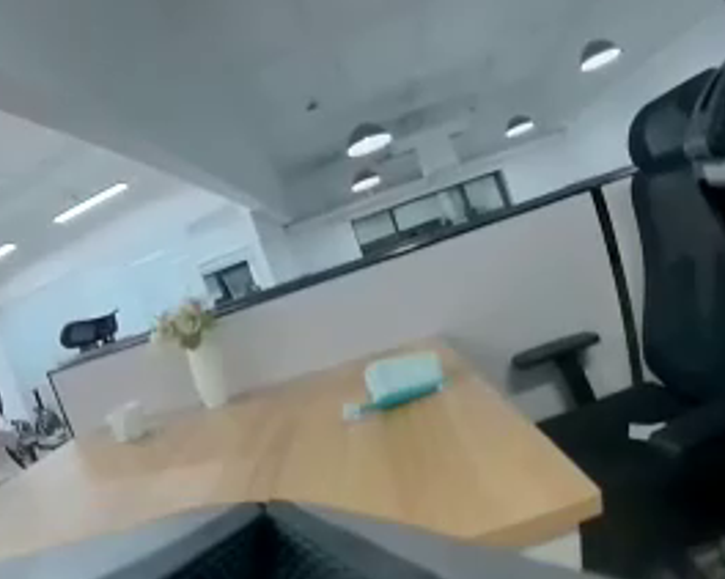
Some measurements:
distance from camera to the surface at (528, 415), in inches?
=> 46.6 in
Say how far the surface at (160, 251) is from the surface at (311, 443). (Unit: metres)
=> 5.041 m
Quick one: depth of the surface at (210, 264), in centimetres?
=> 505.6 cm
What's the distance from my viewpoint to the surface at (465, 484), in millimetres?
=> 437 mm
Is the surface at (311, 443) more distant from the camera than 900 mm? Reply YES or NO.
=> NO
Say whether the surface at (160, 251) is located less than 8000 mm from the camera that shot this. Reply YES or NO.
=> YES
